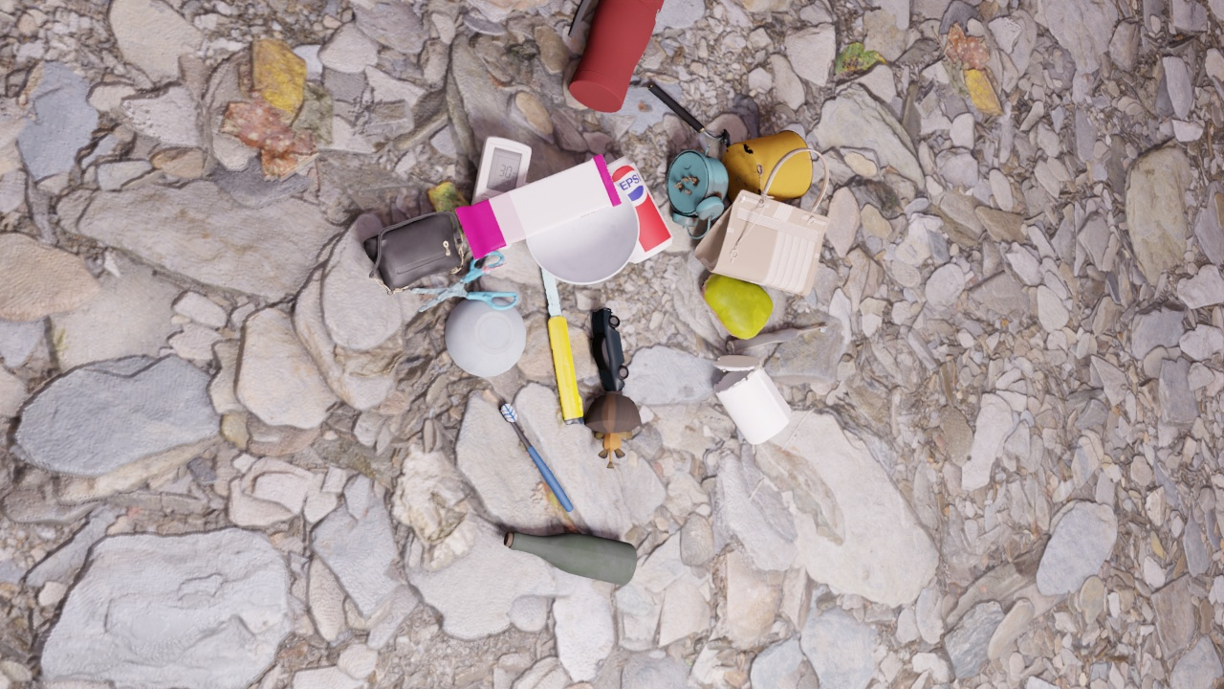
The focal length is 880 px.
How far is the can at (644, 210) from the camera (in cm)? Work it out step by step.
Edges: (623, 157), (644, 260)
Physical span across the view ≈ 14.2 cm
Span in the image = √((644 - 623)² + (260 - 157)²) = 105 px
Distance = focal length · physical span / span in the image = 880 · 14.2 / 105 = 119.0 cm
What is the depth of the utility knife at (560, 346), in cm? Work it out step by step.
Edges: (545, 270), (575, 423)
Physical span across the view ≈ 20.5 cm
Span in the image = √((575 - 545)² + (423 - 270)²) = 156 px
Distance = focal length · physical span / span in the image = 880 · 20.5 / 156 = 115.6 cm
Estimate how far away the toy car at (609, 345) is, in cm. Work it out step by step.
Edges: (602, 308), (617, 392)
Physical span across the view ≈ 11.4 cm
Span in the image = √((617 - 602)² + (392 - 308)²) = 85 px
Distance = focal length · physical span / span in the image = 880 · 11.4 / 85 = 118.0 cm
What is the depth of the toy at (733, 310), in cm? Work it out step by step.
Edges: (706, 302), (773, 302)
Physical span across the view ≈ 9.6 cm
Span in the image = 773 - 706 = 67 px
Distance = focal length · physical span / span in the image = 880 · 9.6 / 67 = 126.1 cm
